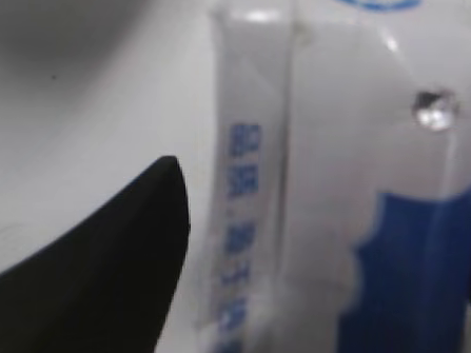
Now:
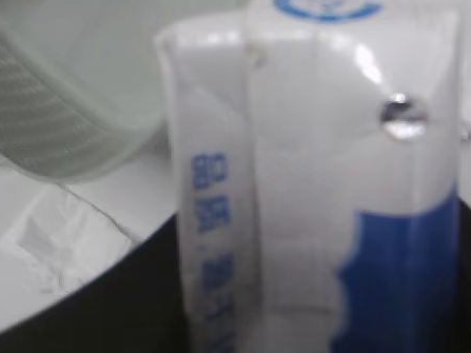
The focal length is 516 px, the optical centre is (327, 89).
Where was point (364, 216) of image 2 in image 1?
moved
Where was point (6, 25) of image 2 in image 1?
out of view
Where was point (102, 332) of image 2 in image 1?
on the gripper
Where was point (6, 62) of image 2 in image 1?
out of view
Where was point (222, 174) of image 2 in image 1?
moved
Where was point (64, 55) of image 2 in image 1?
out of view
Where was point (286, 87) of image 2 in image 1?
moved
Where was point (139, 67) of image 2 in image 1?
out of view
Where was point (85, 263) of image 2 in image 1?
out of view
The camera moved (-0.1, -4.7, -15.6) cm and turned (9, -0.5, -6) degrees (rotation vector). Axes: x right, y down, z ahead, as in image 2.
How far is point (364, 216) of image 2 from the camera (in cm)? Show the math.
Same point in image 1: it moved, so can't triangulate
Estimated depth ~ 6.4 cm
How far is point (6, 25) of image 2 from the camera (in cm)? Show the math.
Same point in image 1: out of view, so can't triangulate
Estimated depth ~ 31.5 cm
